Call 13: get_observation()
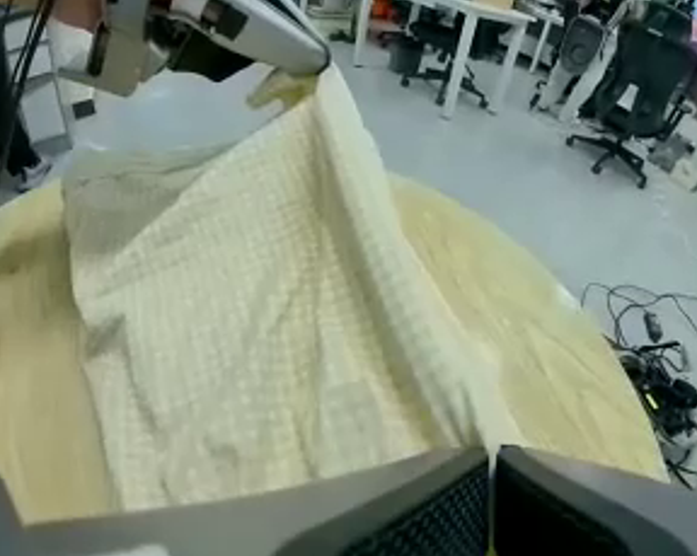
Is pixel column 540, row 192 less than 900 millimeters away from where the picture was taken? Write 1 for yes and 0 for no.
0
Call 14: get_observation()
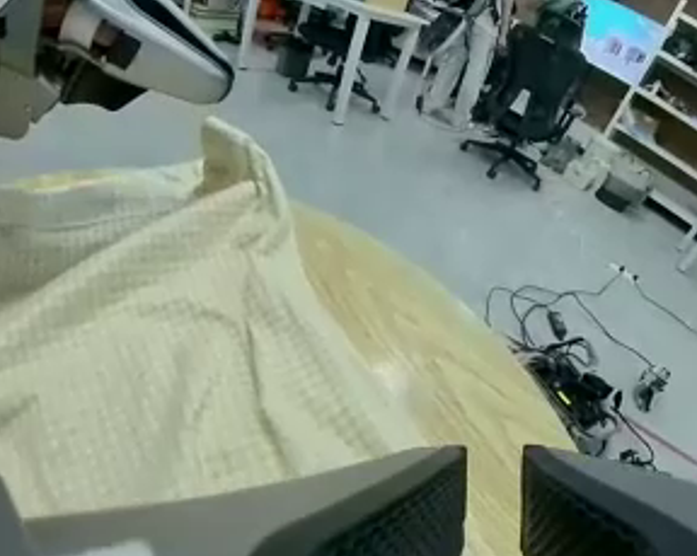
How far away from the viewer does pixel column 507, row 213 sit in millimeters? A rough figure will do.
1977 millimeters
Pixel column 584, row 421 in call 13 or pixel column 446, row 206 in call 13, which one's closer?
pixel column 584, row 421 in call 13
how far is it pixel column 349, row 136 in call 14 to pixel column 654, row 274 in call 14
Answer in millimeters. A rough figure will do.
2241 millimeters
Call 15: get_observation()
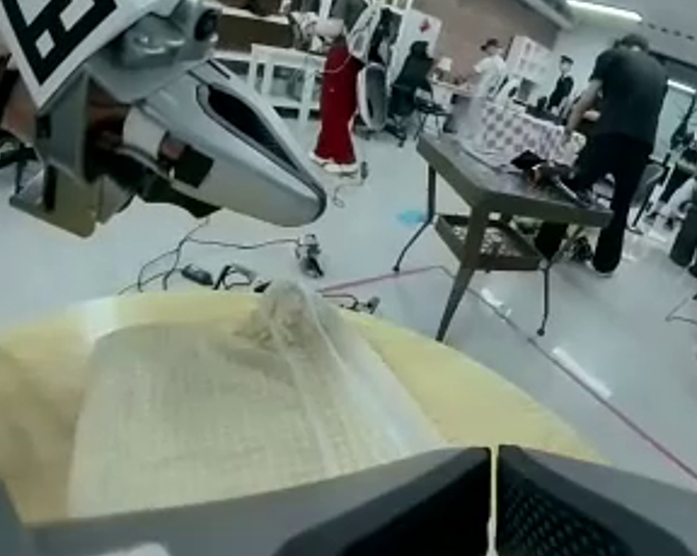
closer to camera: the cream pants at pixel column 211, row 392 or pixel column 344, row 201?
the cream pants at pixel column 211, row 392
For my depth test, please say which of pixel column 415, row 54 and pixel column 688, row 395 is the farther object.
pixel column 415, row 54
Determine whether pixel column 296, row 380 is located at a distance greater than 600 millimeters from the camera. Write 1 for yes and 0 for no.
0
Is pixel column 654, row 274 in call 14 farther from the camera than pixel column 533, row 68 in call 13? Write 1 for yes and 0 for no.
0
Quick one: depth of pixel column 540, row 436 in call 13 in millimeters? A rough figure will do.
175 millimeters
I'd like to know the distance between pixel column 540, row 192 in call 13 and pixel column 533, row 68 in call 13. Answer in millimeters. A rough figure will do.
2894 millimeters
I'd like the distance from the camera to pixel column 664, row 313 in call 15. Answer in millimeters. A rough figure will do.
1759 millimeters
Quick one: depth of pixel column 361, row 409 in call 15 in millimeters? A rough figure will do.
236 millimeters
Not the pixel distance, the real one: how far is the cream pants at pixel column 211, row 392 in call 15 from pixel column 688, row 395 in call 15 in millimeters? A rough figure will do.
1946 millimeters
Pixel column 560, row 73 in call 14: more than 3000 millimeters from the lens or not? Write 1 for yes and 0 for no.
0
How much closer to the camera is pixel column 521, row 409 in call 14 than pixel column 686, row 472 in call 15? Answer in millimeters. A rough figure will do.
643 millimeters
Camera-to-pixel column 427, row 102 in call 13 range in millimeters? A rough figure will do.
2467 millimeters
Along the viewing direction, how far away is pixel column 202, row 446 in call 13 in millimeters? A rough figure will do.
166 millimeters
